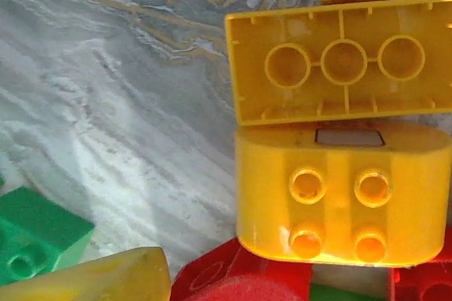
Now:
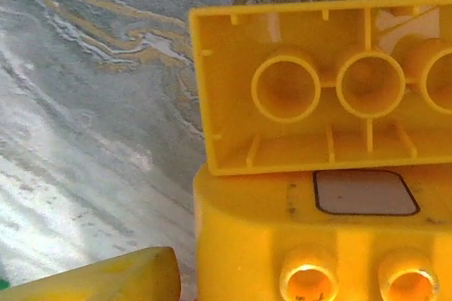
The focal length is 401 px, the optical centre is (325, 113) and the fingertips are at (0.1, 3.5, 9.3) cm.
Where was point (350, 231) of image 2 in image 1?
[335, 152]
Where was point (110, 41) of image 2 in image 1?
[172, 43]
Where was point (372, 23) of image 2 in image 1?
[344, 20]
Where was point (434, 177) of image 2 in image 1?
[400, 131]
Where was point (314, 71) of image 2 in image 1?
[305, 53]
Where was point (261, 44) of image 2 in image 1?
[271, 37]
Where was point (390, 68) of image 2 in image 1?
[356, 50]
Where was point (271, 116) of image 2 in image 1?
[278, 84]
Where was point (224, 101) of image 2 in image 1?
[247, 76]
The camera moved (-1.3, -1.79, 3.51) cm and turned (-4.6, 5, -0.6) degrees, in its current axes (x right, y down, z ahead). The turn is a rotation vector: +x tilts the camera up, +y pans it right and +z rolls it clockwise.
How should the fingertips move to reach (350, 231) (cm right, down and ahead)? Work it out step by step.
Same point in image 1: (335, 152)
Lens distortion: small
Without the rotation = (335, 152) rotated by (4.6, -5, 0.6) degrees = (300, 120)
Parallax in y = 120 − 231 = -111 px
Pixels from centre = 120 − 113 = 7 px
Depth = (focal length × move down − pixels from centre × move ahead) / parallax = (401 × (-1.79) − 7 × 3.51) / (-111) = (-717.79 − 24.57) / (-111) = -742.36 / (-111) = 6.7 cm
Right of the camera = (x − centre x) × depth / focal length = (350 − 325) × 6.7 / 401 = 0.4 cm
Down from the camera = (y − centre y) × depth / focal length = (231 − 113) × 6.7 / 401 = 2.0 cm
Offset = (right, down, depth) − fingertips = (0.4, 2.0, 6.7) − (0.1, 3.5, 9.3) = (0.3, -1.5, -2.6) cm
Is that point where the fingertips would close? no
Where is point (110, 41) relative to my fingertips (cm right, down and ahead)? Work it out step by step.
Same point in image 1: (172, 43)
Lens distortion: small
Without the rotation = (172, 43) rotated by (4.6, -5, 0.6) degrees = (128, 4)
Parallax in y = 4 − 41 = -37 px
Pixels from centre = 4 − 113 = -109 px
Depth = (focal length × move down − pixels from centre × move ahead) / parallax = (401 × (-1.79) − (-109) × 3.51) / (-37) = (-717.79 − (-382.59)) / (-37) = -335.2 / (-37) = 9.1 cm
Right of the camera = (x − centre x) × depth / focal length = (110 − 325) × 9.1 / 401 = -4.9 cm
Down from the camera = (y − centre y) × depth / focal length = (41 − 113) × 9.1 / 401 = -1.6 cm
Offset = (right, down, depth) − fingertips = (-4.9, -1.6, 9.1) − (0.1, 3.5, 9.3) = (-5.0, -5.1, -0.2) cm
Is that point where the fingertips would close? no
